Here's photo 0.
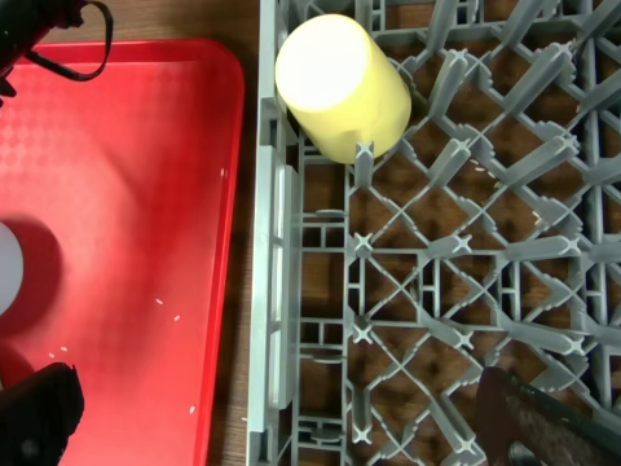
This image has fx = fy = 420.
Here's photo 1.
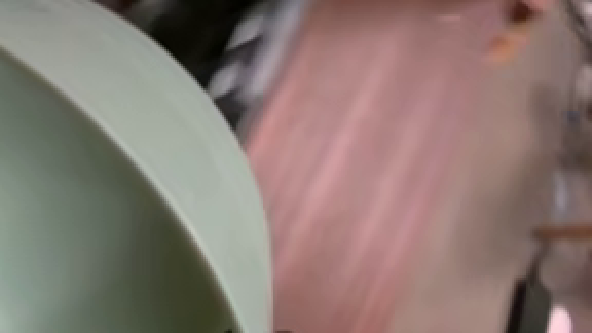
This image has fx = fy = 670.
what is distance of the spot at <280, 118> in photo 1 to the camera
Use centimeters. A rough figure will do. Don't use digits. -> forty-four centimetres
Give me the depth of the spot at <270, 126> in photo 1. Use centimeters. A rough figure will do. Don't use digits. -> forty-three centimetres
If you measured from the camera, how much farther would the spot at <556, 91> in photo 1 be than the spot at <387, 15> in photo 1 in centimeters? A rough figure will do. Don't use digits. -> one hundred forty-four centimetres
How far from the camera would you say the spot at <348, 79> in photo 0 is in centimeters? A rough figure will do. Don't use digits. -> twenty-three centimetres
